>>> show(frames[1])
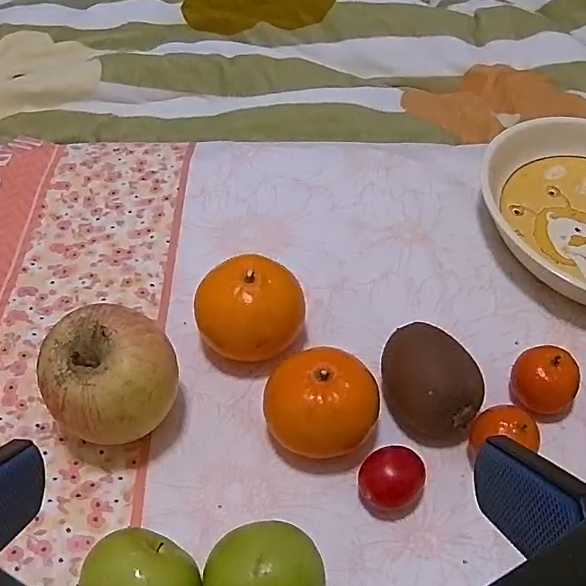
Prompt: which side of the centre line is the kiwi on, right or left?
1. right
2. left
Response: 1

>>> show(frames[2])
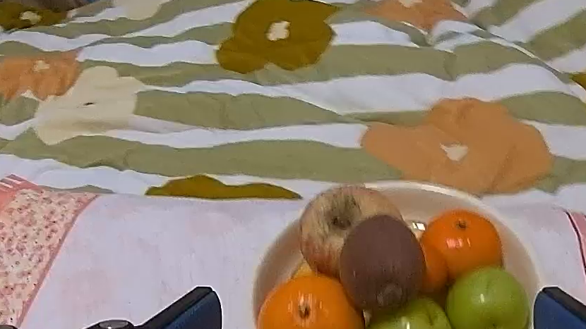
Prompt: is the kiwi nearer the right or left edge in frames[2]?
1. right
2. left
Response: 1

